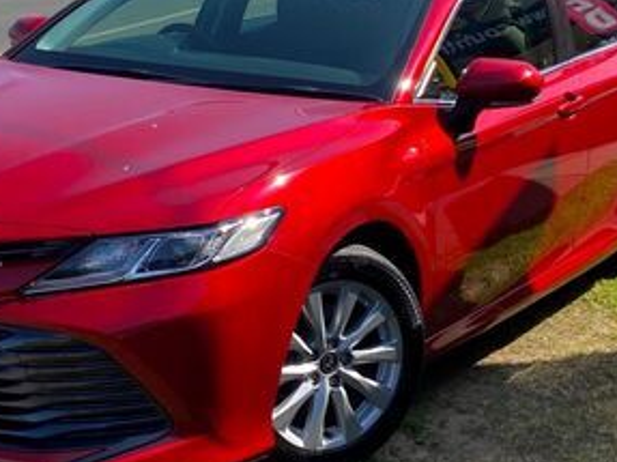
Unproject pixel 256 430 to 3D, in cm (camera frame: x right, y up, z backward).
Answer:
(-14, -53, -355)

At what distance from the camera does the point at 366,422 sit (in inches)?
157

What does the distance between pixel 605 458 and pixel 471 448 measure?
395 mm

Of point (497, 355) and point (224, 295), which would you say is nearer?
point (224, 295)

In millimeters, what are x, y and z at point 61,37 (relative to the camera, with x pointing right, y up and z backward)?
(-926, 725, -4872)

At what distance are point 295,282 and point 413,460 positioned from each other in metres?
0.83

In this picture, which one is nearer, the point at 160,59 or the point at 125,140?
the point at 125,140

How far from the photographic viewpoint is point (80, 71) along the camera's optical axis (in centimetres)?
448

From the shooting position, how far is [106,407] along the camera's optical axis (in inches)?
131

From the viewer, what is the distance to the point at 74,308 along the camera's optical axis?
3230 millimetres

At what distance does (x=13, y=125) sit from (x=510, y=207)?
173 centimetres

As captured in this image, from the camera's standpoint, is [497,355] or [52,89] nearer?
[52,89]

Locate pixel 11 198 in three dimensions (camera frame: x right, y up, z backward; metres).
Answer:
(-0.77, 0.08, -3.37)

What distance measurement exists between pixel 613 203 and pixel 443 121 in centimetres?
144

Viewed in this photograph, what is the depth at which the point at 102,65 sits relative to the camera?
14.9ft

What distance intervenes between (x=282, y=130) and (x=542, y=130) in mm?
1285

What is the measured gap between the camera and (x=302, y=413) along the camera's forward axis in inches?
150

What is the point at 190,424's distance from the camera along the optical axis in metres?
3.40

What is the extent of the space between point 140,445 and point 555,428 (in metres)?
1.55

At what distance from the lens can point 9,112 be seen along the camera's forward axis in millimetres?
3965

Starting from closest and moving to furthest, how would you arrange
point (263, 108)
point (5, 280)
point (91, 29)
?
point (5, 280)
point (263, 108)
point (91, 29)

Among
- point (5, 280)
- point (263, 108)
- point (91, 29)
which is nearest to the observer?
point (5, 280)

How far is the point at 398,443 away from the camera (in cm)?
417
